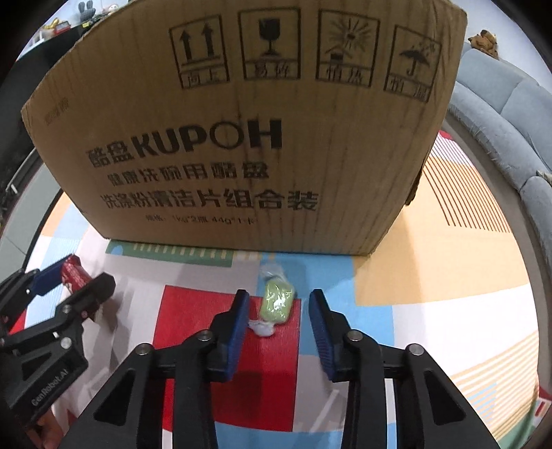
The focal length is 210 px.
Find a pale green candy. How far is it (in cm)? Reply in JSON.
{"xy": [276, 303], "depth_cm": 11.7}
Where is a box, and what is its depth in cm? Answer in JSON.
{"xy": [282, 125], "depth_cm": 6.3}
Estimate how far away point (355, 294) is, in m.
0.127
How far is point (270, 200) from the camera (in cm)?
9.6
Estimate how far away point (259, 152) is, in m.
0.074
